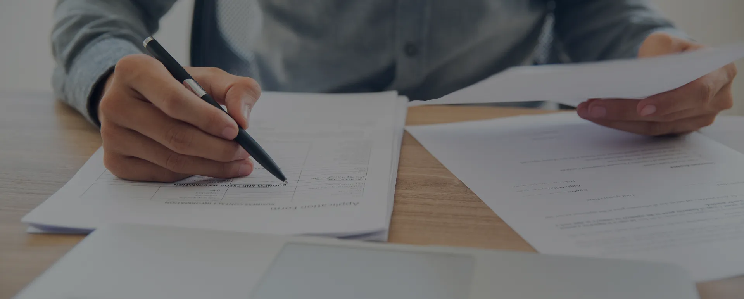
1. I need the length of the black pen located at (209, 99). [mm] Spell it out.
one hundred thirty-four millimetres
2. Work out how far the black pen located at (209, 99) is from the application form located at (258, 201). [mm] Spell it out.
eighty-one millimetres
